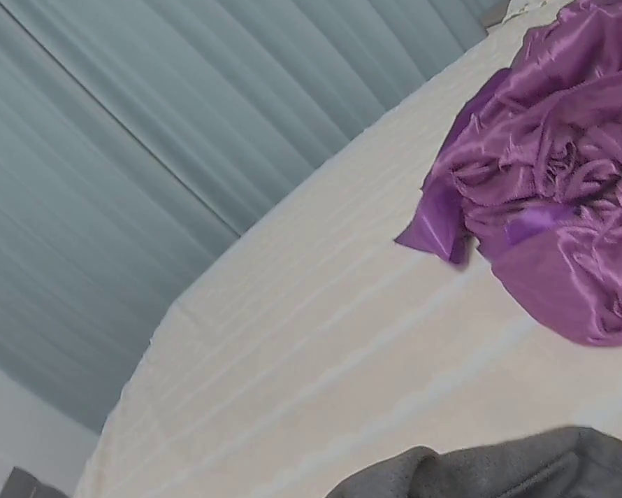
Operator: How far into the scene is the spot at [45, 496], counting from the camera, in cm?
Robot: approximately 140.8 centimeters
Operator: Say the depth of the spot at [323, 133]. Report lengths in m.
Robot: approximately 1.436 meters
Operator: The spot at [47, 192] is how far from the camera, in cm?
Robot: approximately 147.5 centimeters
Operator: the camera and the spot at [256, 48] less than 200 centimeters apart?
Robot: yes
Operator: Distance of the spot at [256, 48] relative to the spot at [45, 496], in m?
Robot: approximately 2.350 meters
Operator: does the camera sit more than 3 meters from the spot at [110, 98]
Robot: no
